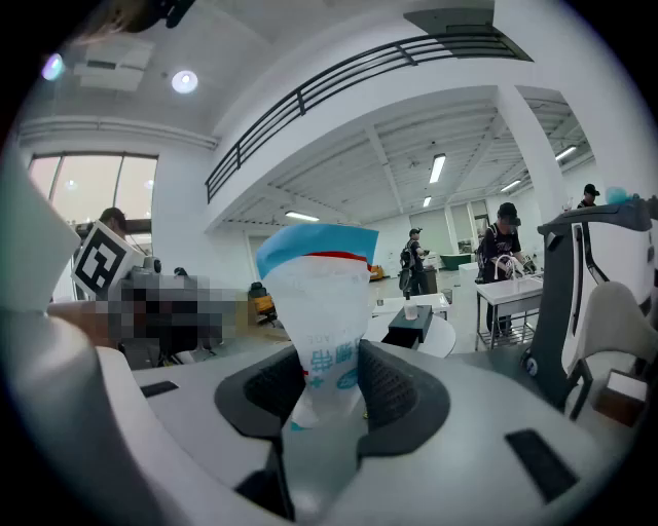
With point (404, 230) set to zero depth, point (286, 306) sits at -6.2 meters.
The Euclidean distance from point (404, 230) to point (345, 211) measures 2.9 meters.
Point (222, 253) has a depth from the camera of 3.5 meters.
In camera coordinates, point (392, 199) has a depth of 4.8 meters.
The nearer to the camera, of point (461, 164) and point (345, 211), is point (461, 164).
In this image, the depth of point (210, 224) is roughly 2.9 meters.
